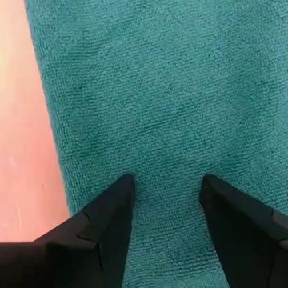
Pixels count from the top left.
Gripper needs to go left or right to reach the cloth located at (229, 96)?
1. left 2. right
2
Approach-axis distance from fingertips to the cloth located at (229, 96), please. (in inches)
0.5 in
